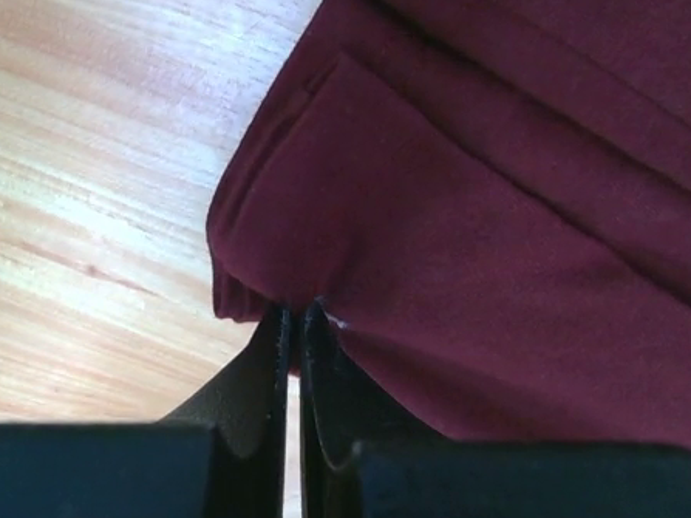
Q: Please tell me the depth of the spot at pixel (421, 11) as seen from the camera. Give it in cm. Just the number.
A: 11.5
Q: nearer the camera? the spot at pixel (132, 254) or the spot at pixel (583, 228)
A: spot at pixel (583, 228)
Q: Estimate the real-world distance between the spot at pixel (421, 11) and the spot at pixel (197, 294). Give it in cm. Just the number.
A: 9.2
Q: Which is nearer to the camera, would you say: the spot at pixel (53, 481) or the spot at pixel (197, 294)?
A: spot at pixel (53, 481)
